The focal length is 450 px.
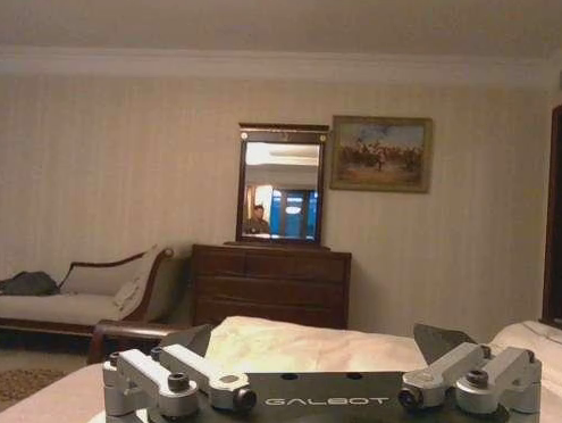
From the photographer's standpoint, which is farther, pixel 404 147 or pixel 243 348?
pixel 404 147

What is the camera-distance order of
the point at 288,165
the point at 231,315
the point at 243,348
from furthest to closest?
the point at 288,165 → the point at 231,315 → the point at 243,348

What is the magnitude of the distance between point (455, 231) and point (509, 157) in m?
0.712

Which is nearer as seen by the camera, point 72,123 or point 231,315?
point 231,315

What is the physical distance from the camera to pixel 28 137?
12.444ft

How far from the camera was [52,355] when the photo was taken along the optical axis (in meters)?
3.136

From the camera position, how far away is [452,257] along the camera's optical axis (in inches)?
136.59

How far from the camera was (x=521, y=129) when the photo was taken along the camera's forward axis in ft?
11.424

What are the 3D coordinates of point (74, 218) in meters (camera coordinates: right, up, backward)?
(-1.714, -0.063, -3.723)

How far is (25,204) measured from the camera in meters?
3.759

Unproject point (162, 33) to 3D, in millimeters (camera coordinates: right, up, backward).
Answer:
(-888, 1334, -3421)

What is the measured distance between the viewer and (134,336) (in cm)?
171.6

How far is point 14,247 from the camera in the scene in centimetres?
374.3

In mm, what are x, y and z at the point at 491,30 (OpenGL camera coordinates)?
(1441, 1242, -3080)

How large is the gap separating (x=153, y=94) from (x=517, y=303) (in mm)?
3345

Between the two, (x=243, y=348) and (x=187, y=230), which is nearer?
(x=243, y=348)

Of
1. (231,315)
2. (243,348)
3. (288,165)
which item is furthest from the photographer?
(288,165)

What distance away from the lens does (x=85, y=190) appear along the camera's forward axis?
12.240 ft

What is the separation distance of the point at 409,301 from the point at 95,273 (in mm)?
2515

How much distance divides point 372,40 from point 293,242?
163.7 cm

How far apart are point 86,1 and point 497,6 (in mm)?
2642

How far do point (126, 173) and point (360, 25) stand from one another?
214.5 cm

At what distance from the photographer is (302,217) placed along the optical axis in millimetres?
3565
